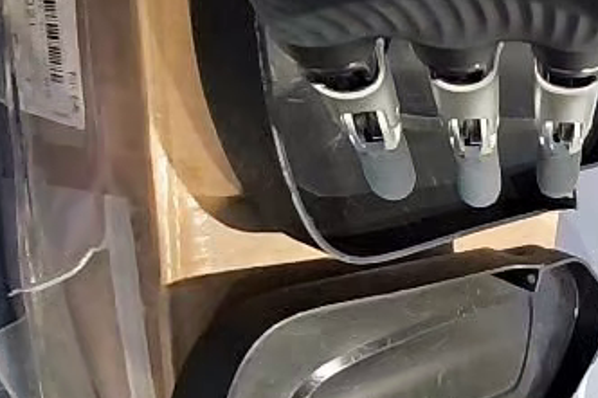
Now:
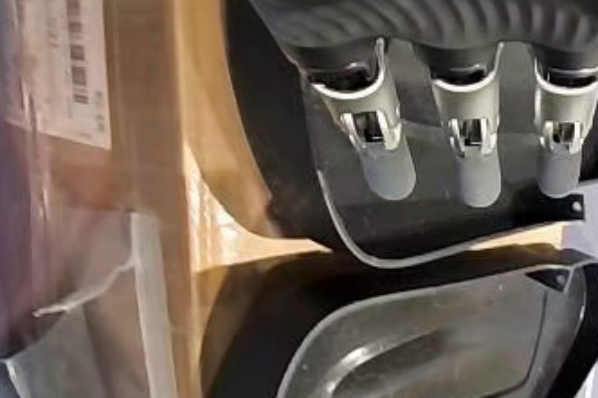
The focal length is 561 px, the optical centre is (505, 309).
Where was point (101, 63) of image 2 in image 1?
[74, 43]
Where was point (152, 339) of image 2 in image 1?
[127, 320]
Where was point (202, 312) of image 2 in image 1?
[172, 295]
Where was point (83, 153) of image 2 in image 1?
[61, 134]
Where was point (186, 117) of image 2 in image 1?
[151, 100]
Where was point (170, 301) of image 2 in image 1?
[142, 283]
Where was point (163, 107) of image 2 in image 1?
[129, 88]
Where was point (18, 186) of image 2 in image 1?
[7, 163]
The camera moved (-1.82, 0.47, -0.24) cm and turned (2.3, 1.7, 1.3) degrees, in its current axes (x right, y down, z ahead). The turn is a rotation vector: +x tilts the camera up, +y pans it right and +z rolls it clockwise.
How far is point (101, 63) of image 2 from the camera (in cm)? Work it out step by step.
In image 1: (74, 43)
Lens distortion: small
With the camera's turn undone = (74, 43) rotated by (-2.3, -1.7, -1.3) degrees = (49, 74)
Shift in x = 49 - 101 = -52 px
Pixels from centre = 49 - 505 = -456 px
Depth = (focal length * move right - pixels from centre * move ahead) / shift = (561 * (-1.82) - (-456) * (-0.24)) / (-52) = (-1021.02 - 109.44) / (-52) = -1130.46 / (-52) = 21.7 cm
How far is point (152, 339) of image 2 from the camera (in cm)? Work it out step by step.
In image 1: (127, 320)
Lens distortion: small
With the camera's turn undone = (127, 320) rotated by (-2.3, -1.7, -1.3) degrees = (102, 352)
Shift in x = 102 - 152 = -50 px
Pixels from centre = 102 - 505 = -403 px
Depth = (focal length * move right - pixels from centre * move ahead) / shift = (561 * (-1.82) - (-403) * (-0.24)) / (-50) = (-1021.02 - 96.72) / (-50) = -1117.74 / (-50) = 22.4 cm
